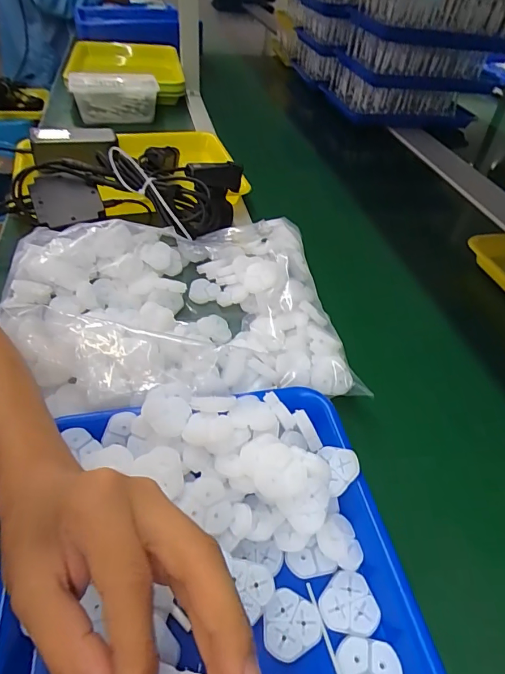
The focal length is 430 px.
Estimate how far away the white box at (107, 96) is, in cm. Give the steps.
Edges: (68, 89), (159, 89)
True span ~ 19.8 cm
Span in pixels = 159 - 68 = 91 px
Distance = focal length * true span / span in pixels = 430 * 19.8 / 91 = 93.6 cm
